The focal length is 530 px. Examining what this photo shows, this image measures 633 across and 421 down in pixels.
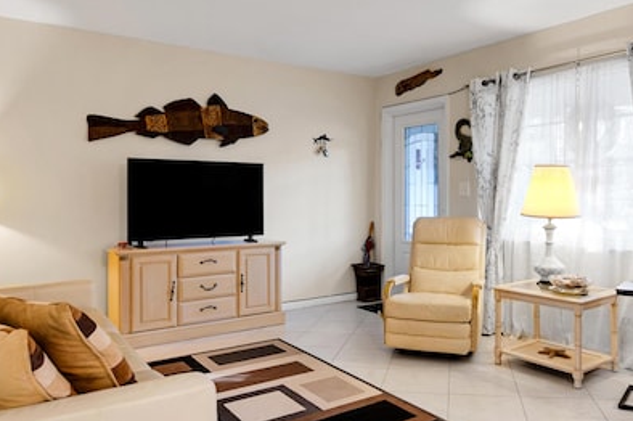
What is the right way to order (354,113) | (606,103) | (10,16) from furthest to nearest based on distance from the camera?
(354,113) → (10,16) → (606,103)

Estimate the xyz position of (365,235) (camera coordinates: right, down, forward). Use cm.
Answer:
(56, 27, 587)

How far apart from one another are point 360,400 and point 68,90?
3.25 m

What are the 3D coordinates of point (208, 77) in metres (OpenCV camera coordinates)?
(-0.94, -1.19, 4.94)

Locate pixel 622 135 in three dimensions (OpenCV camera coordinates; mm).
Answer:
(2085, -508, 3357)

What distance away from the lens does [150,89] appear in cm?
470

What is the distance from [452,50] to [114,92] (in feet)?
9.37

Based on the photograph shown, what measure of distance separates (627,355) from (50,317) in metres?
3.34

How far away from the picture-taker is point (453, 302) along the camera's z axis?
357 cm

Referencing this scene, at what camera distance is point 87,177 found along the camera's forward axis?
4.52 metres

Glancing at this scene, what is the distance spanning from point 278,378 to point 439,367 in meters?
1.05

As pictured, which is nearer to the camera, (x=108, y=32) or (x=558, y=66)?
(x=558, y=66)

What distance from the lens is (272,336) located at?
4.48 meters

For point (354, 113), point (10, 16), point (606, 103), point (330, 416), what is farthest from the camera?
point (354, 113)

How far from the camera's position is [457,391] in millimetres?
3069

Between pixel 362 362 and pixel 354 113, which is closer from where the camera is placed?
pixel 362 362

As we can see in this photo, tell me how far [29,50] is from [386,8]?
2669mm

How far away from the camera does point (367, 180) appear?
5879 millimetres

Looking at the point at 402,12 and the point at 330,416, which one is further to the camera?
the point at 402,12

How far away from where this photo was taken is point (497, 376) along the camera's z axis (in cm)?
327

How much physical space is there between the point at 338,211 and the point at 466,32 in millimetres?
2341

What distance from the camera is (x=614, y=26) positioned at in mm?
3380

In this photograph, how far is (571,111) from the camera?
12.1 feet
